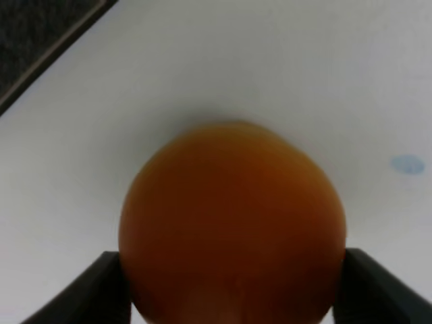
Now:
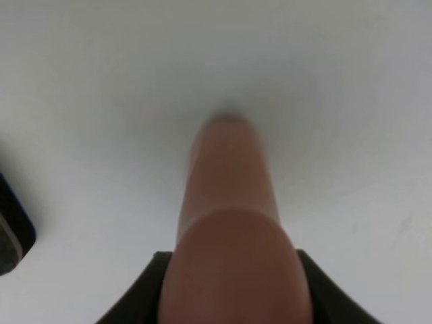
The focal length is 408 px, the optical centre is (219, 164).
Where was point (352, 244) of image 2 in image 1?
out of view
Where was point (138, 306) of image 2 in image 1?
on the gripper
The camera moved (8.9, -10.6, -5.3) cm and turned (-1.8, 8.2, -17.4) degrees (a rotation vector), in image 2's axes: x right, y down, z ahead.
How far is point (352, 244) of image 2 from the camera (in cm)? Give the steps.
In image 1: out of view, so can't triangulate
Depth by eye ≈ 16.2 cm
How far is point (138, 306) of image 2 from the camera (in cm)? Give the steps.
In image 1: it moves with the camera, so can't triangulate
Depth by eye ≈ 8.9 cm
